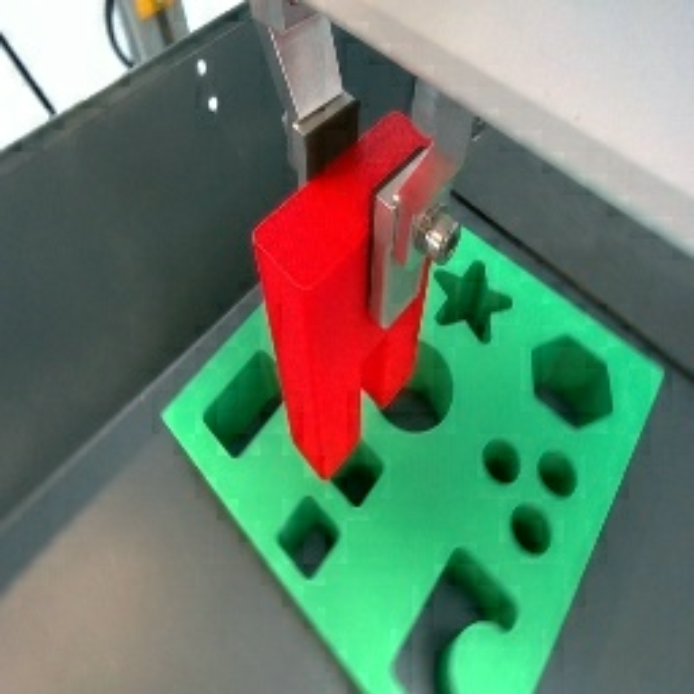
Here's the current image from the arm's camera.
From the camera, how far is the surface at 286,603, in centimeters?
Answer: 26.3 centimetres
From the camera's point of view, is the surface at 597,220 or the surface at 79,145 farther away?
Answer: the surface at 597,220
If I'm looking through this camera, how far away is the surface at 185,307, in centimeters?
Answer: 33.5 centimetres
